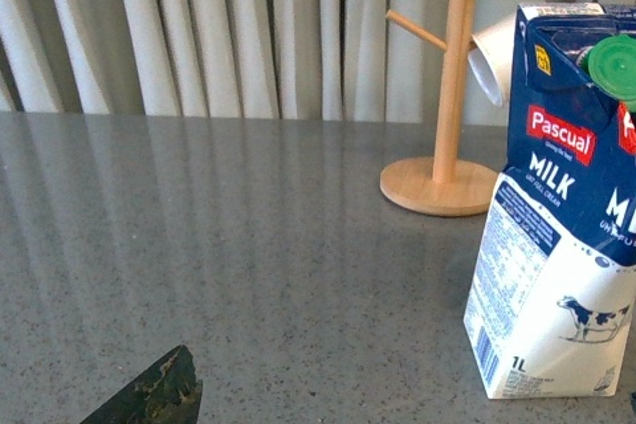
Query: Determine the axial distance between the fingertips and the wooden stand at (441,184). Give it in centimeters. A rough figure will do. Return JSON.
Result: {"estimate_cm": 41}
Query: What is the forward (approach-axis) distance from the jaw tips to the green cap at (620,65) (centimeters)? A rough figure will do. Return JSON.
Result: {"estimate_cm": 15}
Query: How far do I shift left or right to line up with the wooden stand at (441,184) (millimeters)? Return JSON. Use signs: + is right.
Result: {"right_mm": 73}
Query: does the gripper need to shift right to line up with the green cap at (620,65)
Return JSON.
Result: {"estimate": true}
